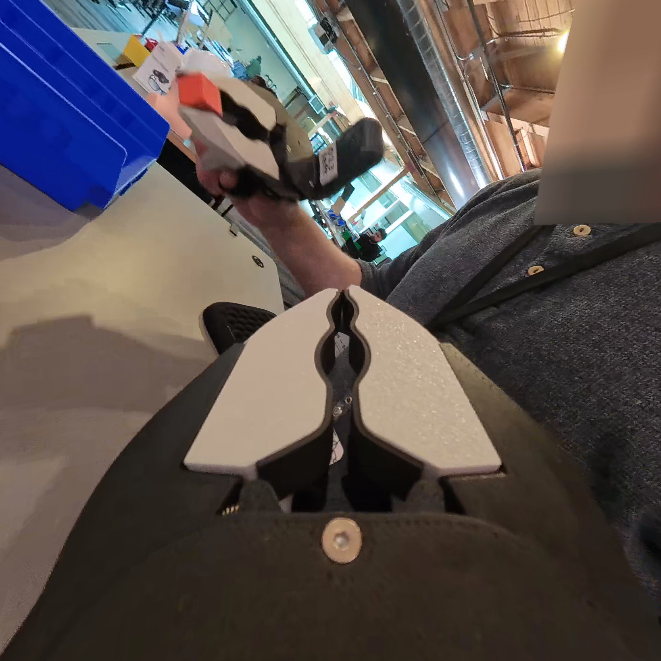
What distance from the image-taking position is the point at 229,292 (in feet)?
1.747

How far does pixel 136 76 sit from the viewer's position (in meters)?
1.520

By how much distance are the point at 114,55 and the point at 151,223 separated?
1.720 metres

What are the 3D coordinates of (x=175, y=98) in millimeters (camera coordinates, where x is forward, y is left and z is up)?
(1453, 703, 1061)

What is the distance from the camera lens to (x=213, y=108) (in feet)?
0.780

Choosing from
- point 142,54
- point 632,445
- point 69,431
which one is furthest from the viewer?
point 142,54

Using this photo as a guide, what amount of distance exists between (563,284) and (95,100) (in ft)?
2.045

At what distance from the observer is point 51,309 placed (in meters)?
0.279

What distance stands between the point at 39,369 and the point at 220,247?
0.414m

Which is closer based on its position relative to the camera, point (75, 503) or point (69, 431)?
point (75, 503)

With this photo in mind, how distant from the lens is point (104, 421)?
0.259 m

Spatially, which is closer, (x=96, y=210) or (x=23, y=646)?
(x=23, y=646)

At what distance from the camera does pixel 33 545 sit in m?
0.190

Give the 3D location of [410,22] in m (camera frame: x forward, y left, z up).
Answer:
(2.947, -0.765, 2.956)

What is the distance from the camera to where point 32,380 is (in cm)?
23.7

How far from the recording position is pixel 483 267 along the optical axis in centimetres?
30.7

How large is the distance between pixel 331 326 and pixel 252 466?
49 mm
